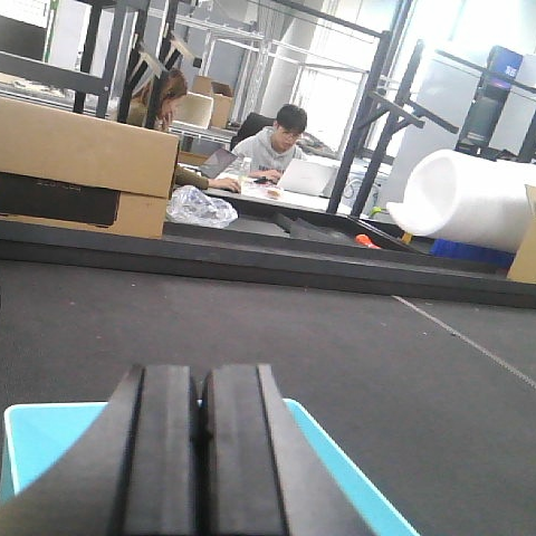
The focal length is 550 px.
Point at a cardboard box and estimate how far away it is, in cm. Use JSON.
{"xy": [40, 162], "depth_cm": 99.1}
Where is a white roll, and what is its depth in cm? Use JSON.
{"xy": [476, 202], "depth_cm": 169.6}
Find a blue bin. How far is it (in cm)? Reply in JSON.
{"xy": [51, 441], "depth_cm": 49.6}
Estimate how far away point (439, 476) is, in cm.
69.7
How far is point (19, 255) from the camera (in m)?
1.050
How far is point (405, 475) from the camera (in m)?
0.681
